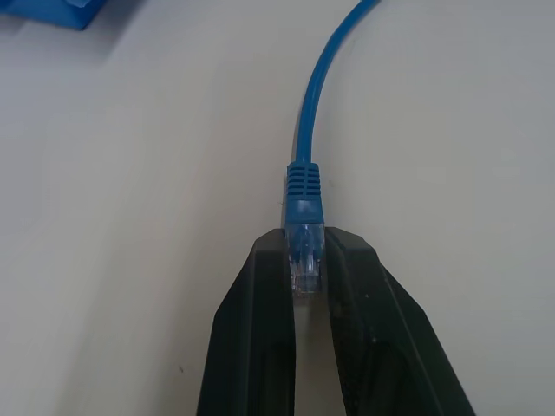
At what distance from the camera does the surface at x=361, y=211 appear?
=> Roughly 0.105 m.
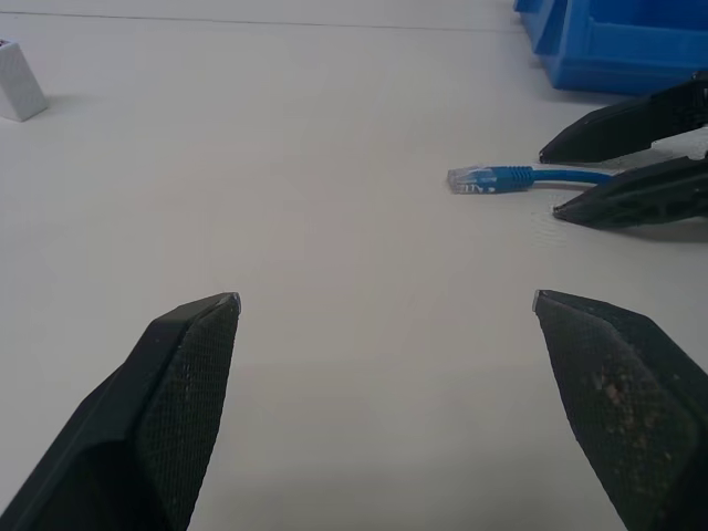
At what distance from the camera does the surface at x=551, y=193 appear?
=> Roughly 0.224 m.
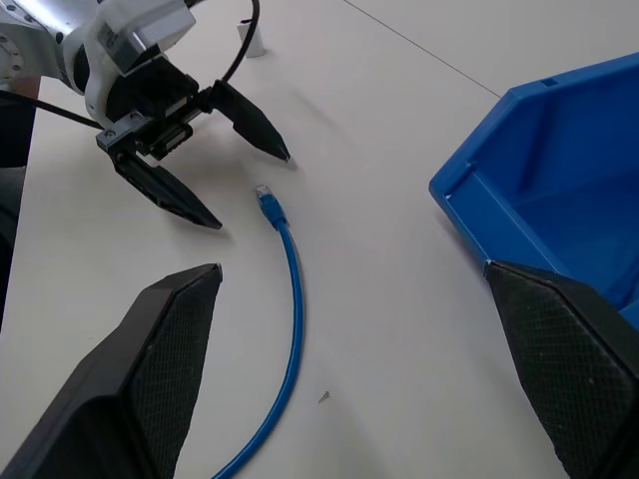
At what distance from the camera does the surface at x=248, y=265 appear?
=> Roughly 0.245 m.
